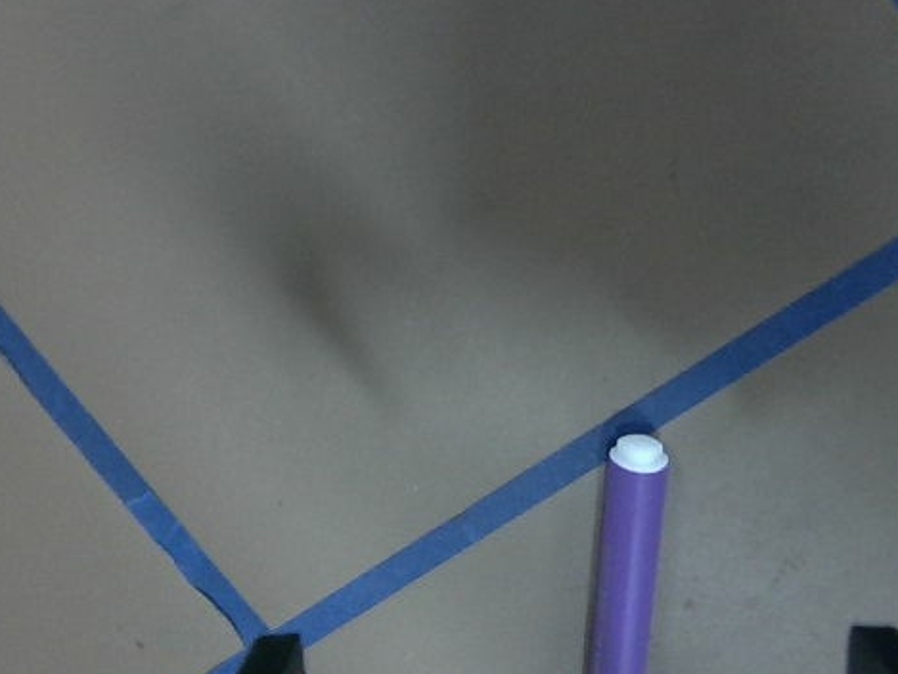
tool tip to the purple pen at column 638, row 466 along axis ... 2.7 inches.
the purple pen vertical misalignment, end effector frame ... 0.6 inches up.
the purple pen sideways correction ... 0.9 inches to the right.
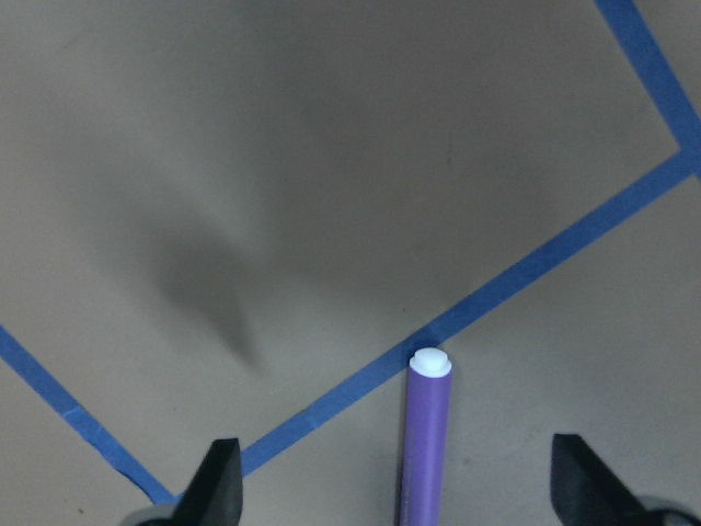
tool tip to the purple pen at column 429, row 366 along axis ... 0.9 inches.
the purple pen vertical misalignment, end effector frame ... 0.7 inches up.
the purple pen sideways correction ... 0.6 inches to the right.
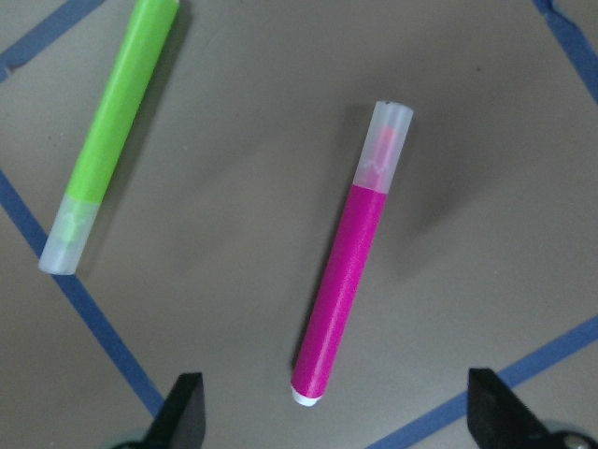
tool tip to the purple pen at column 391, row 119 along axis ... 0.9 inches.
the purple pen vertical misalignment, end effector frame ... 3.8 inches up.
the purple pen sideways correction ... 0.9 inches to the right.
